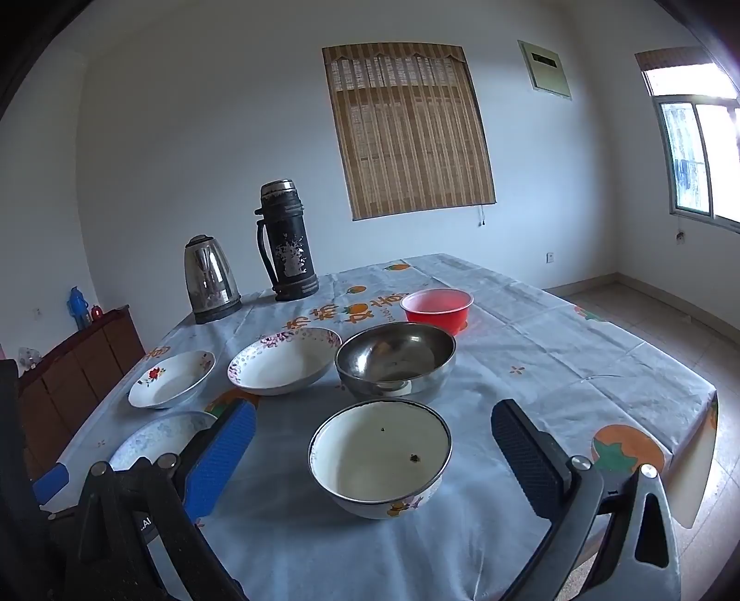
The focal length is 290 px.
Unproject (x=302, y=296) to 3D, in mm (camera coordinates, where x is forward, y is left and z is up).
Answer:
(769, 193, 60)

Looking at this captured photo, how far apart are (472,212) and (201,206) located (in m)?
2.117

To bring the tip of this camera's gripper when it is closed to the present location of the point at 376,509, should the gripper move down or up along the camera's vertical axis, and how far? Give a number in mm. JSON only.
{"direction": "down", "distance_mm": 85}

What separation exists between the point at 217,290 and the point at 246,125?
1650 mm

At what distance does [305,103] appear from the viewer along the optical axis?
5.242 feet

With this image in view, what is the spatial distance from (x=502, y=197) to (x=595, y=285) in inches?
64.53

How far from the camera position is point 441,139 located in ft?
6.077

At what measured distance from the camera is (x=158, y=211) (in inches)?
65.58

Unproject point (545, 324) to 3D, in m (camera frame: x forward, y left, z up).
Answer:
(0.403, -0.282, -0.010)

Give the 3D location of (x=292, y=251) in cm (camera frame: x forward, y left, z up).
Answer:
(72.7, 21.6, 17.8)

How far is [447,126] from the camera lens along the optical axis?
1816 millimetres

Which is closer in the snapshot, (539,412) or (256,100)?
(539,412)

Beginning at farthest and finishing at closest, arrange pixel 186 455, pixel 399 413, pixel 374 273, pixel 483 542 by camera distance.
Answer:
pixel 374 273
pixel 399 413
pixel 483 542
pixel 186 455

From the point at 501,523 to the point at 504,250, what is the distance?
2.421 m

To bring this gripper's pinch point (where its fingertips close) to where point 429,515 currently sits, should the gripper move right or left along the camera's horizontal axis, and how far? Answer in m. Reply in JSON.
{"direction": "right", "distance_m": 0.041}

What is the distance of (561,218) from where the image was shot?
2175 millimetres

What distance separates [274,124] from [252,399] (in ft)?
6.746

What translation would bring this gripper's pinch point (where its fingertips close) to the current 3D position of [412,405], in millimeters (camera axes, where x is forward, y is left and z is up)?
(101, -32, -37)

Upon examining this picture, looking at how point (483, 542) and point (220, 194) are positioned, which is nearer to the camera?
point (483, 542)

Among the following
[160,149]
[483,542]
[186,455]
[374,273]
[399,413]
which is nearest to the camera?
[186,455]

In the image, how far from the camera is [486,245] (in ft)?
7.145

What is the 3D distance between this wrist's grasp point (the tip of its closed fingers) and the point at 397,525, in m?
0.124

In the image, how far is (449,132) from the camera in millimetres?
1837

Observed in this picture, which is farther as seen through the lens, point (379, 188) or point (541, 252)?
point (541, 252)

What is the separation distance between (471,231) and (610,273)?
80.15 inches

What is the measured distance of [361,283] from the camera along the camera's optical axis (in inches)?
31.86

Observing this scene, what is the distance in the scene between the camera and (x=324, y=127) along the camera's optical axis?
5.553 feet
